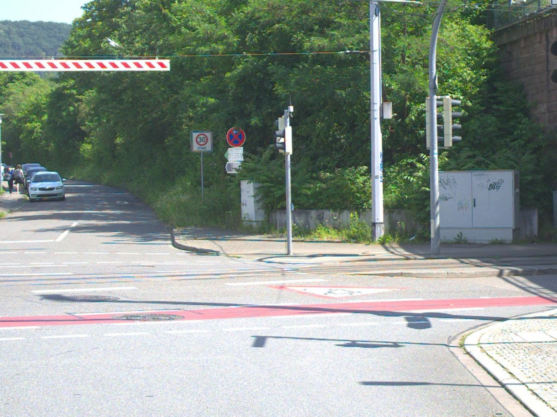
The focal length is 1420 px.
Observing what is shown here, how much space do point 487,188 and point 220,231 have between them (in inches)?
306

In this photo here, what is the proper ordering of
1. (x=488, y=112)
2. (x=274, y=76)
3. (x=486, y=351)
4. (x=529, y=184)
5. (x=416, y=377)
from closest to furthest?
1. (x=416, y=377)
2. (x=486, y=351)
3. (x=529, y=184)
4. (x=488, y=112)
5. (x=274, y=76)

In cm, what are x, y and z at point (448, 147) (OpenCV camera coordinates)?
(376, -134, 3121)

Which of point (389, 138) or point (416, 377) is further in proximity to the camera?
point (389, 138)

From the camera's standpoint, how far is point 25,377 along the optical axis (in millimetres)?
11674

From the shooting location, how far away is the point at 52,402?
10.2m

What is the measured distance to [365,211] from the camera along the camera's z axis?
36062 millimetres

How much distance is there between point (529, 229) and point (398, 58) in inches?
222

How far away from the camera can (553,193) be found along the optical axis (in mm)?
35589

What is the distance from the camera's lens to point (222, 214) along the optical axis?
41.2 m

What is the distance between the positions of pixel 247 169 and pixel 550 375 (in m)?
27.1

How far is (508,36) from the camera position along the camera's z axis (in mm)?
40784

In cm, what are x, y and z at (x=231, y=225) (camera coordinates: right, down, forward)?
(-133, 47, 3989)

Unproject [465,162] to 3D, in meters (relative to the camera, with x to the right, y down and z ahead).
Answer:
(4.62, -1.13, 35.03)

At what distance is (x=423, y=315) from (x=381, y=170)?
2021 centimetres

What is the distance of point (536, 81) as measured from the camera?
3847cm

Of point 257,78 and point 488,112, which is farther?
point 257,78

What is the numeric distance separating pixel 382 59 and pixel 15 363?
1098 inches

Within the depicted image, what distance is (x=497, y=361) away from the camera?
42.5ft

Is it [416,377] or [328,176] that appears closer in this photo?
[416,377]

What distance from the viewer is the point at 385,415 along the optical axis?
32.3 feet

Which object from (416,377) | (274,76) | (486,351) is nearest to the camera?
(416,377)

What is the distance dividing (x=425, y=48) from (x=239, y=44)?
23.7 ft
